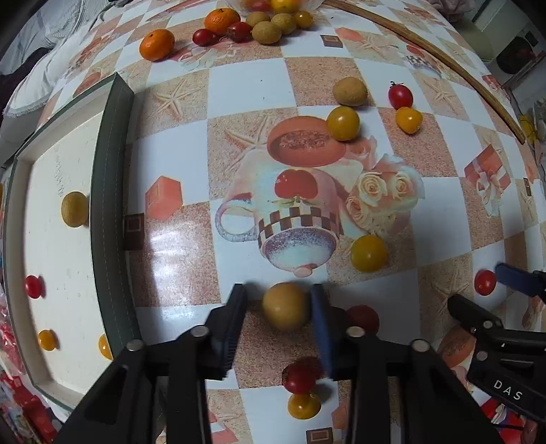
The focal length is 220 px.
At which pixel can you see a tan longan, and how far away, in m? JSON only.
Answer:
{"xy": [286, 306], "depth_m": 0.102}

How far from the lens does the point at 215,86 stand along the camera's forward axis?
0.151m

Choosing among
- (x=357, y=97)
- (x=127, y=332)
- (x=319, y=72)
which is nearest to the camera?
(x=127, y=332)

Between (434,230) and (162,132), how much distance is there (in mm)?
217

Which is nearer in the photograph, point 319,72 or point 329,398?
point 329,398

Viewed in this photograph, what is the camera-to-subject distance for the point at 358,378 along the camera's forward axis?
0.161ft

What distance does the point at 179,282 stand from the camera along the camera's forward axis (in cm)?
12.7

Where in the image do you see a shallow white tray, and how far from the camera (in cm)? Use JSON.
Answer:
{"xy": [109, 189], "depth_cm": 12.0}

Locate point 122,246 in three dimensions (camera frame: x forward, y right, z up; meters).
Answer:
(0.128, -0.107, -0.016)

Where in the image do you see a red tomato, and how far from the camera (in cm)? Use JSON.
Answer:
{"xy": [400, 96], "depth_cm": 13.1}

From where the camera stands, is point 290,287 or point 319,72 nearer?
point 290,287

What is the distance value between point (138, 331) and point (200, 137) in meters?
0.144

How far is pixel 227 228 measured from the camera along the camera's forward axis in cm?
13.2

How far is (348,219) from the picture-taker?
0.131 meters

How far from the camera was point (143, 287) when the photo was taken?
0.126 metres

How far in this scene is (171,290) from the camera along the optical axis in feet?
0.413

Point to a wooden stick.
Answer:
(435, 54)

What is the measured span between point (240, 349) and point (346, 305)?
0.234ft

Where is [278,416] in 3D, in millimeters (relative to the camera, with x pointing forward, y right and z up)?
(109, 3, -135)

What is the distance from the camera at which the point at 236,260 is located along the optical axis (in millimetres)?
128

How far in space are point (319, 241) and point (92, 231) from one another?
13.8 centimetres
